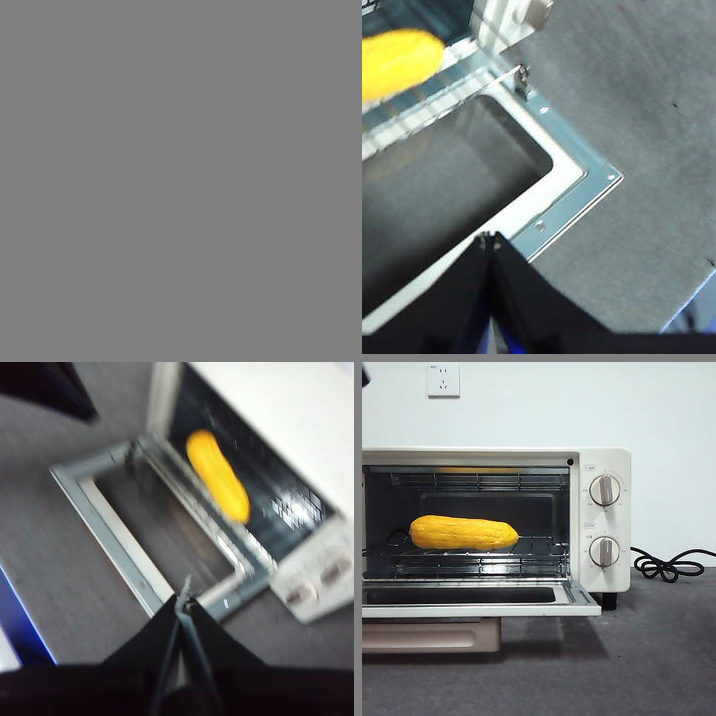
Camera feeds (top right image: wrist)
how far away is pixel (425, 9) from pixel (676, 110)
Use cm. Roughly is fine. 27 cm
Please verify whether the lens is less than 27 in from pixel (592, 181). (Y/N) Y
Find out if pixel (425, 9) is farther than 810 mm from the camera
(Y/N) N
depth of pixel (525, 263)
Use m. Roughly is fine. 0.11 m
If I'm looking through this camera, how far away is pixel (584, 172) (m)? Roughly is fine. 0.37 m
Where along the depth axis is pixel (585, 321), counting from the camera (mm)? 85 mm
